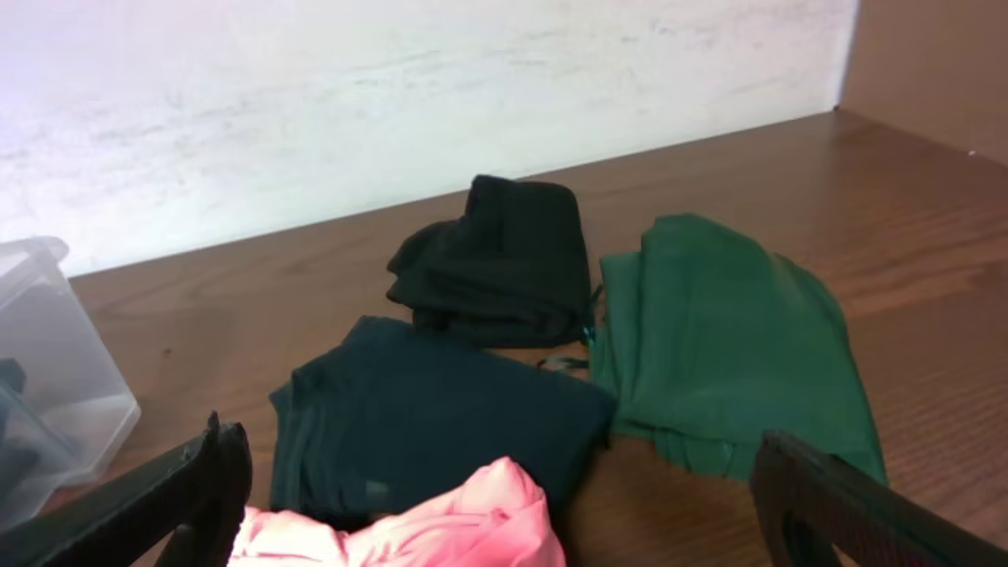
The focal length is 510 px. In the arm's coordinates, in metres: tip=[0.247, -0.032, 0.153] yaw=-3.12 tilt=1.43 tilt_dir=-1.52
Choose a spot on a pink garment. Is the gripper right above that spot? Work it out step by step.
Pink garment: pixel (478, 526)
Going straight down, the gripper lands: below the image
Offset right in the image ≈ -0.032 m
Offset up in the image ≈ 0.059 m
Image right, in the arm's axes = (cos(yaw), sin(yaw)) = (cos(-3.12), sin(-3.12)) = (-1.000, -0.022)
Image up, in the arm's axes = (-sin(yaw), cos(yaw)) = (0.022, -1.000)
Move = offset right · image right + offset up · image up = -0.032 · (-1.000, -0.022) + 0.059 · (0.022, -1.000) = (0.033, -0.058) m
Goal = tip + move = (0.247, -0.032) + (0.033, -0.058) = (0.280, -0.090) m
Distance to move = √(0.033² + (-0.058)²) = 0.067 m
Lined up (within 0.02 m)? 0.067 ≥ 0.02, so no
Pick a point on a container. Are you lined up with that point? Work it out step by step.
Container: pixel (68, 402)
Going straight down, the gripper lands: below the image
Offset right in the image ≈ -0.296 m
Offset up in the image ≈ 0.162 m
Image right, in the arm's axes = (cos(yaw), sin(yaw)) = (cos(-3.12), sin(-3.12)) = (-1.000, -0.022)
Image up, in the arm's axes = (-sin(yaw), cos(yaw)) = (0.022, -1.000)
Move = offset right · image right + offset up · image up = -0.296 · (-1.000, -0.022) + 0.162 · (0.022, -1.000) = (0.300, -0.155) m
Goal = tip + move = (0.247, -0.032) + (0.300, -0.155) = (0.547, -0.187) m
Distance to move = √(0.300² + (-0.155)²) = 0.338 m
Lined up (within 0.02 m)? 0.338 ≥ 0.02, so no
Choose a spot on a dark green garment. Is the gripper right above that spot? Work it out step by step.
Dark green garment: pixel (722, 361)
Going straight down, the gripper lands: below the image
Offset right in the image ≈ 0.092 m
Offset up in the image ≈ 0.139 m
Image right, in the arm's axes = (cos(yaw), sin(yaw)) = (cos(-3.12), sin(-3.12)) = (-1.000, -0.022)
Image up, in the arm's axes = (-sin(yaw), cos(yaw)) = (0.022, -1.000)
Move = offset right · image right + offset up · image up = 0.092 · (-1.000, -0.022) + 0.139 · (0.022, -1.000) = (-0.089, -0.141) m
Goal = tip + move = (0.247, -0.032) + (-0.089, -0.141) = (0.158, -0.173) m
Distance to move = √((-0.089)² + (-0.141)²) = 0.167 m
Lined up (within 0.02 m)? 0.167 ≥ 0.02, so no
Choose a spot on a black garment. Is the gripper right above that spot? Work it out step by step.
Black garment: pixel (492, 284)
Going straight down, the gripper lands: below the image
Offset right in the image ≈ -0.028 m
Offset up in the image ≈ 0.229 m
Image right, in the arm's axes = (cos(yaw), sin(yaw)) = (cos(-3.12), sin(-3.12)) = (-1.000, -0.022)
Image up, in the arm's axes = (-sin(yaw), cos(yaw)) = (0.022, -1.000)
Move = offset right · image right + offset up · image up = -0.028 · (-1.000, -0.022) + 0.229 · (0.022, -1.000) = (0.033, -0.228) m
Goal = tip + move = (0.247, -0.032) + (0.033, -0.228) = (0.280, -0.260) m
Distance to move = √(0.033² + (-0.228)²) = 0.230 m
Lined up (within 0.02 m)? 0.230 ≥ 0.02, so no
